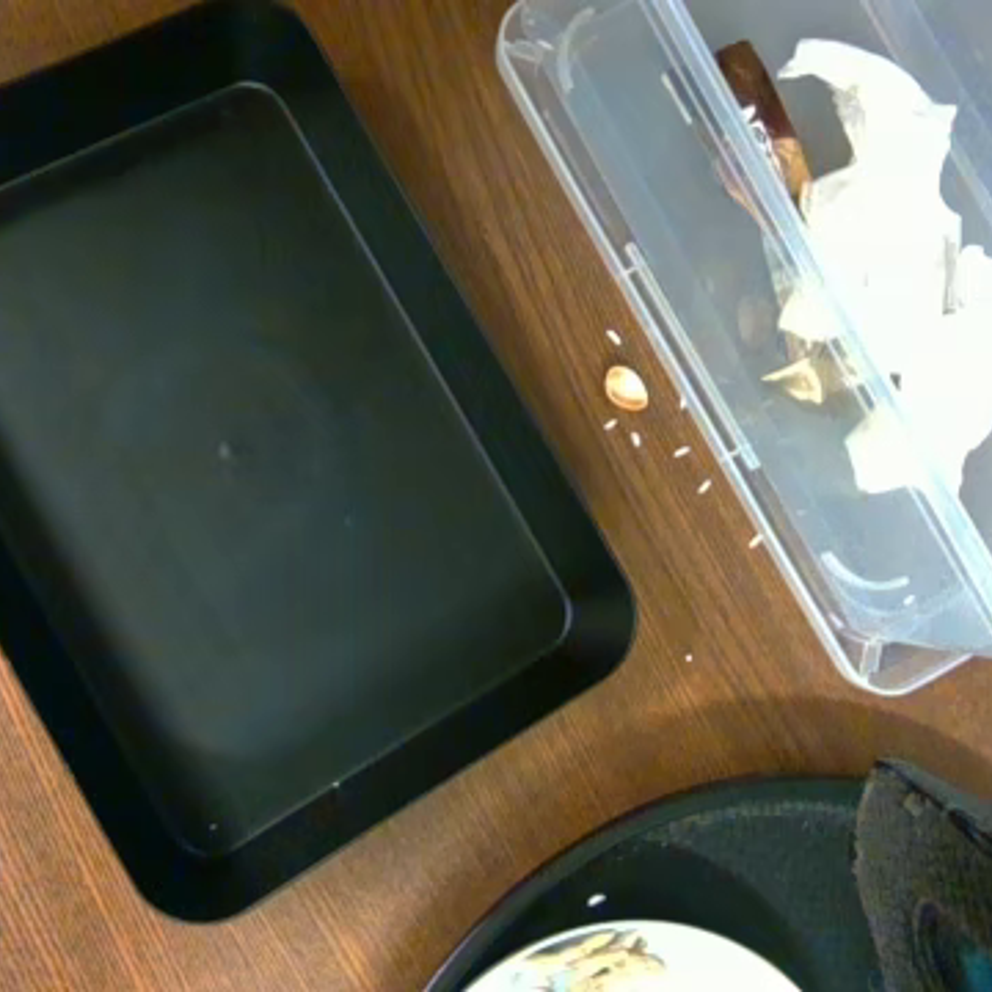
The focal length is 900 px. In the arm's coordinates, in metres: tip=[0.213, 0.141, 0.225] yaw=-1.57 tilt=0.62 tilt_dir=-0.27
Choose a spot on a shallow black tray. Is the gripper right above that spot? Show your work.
Shallow black tray: at (290, 569)
Spot straight below the gripper: (306, 676)
Error right in the image ≈ -0.007 m
Error up in the image ≈ 0.039 m
Image right, in the arm's axes = (cos(yaw), sin(yaw)) = (cos(-1.57), sin(-1.57)) = (0.001, -1.000)
Image up, in the arm's axes = (-sin(yaw), cos(yaw)) = (1.000, 0.001)
Move = error right × image right + error up × image up = -0.007 × (0.001, -1.000) + 0.039 × (1.000, 0.001) = (0.039, 0.007) m
New position = tip + move = (0.213, 0.141) + (0.039, 0.007) = (0.252, 0.148) m
Length of the move = √(0.039² + 0.007²) = 0.040 m
Lined up (within 0.02 m)? 0.040 ≥ 0.02, so no
